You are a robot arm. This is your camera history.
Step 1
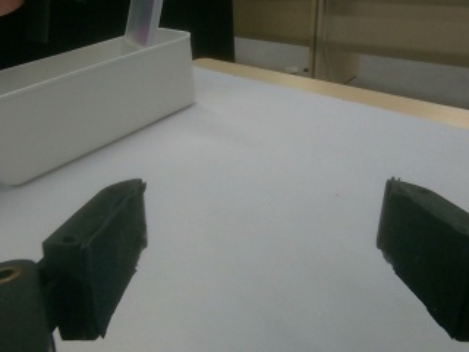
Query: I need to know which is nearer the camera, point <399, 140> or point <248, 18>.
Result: Point <399, 140>.
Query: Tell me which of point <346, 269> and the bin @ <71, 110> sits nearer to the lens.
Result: Point <346, 269>.
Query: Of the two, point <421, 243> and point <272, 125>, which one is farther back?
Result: Point <272, 125>.
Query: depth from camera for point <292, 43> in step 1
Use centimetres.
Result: 175.7 cm.
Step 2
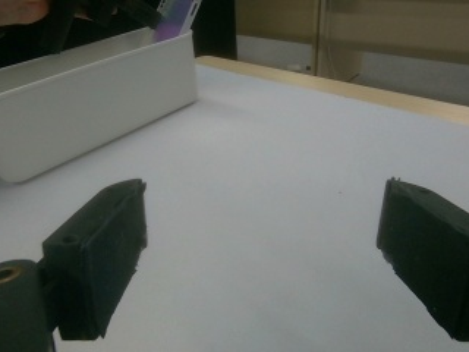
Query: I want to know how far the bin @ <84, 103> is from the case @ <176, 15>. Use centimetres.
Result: 15.5 cm.
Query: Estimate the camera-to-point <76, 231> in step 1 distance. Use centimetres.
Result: 6.7 cm.
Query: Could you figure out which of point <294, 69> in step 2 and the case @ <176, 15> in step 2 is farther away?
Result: Point <294, 69> in step 2.
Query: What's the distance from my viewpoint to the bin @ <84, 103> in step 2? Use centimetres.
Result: 34.3 cm.
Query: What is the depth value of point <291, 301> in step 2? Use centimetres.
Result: 20.3 cm.
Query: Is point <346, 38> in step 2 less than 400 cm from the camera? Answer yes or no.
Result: Yes.
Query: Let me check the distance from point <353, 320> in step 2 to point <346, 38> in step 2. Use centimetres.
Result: 170.3 cm.
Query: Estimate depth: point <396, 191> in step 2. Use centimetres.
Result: 9.2 cm.
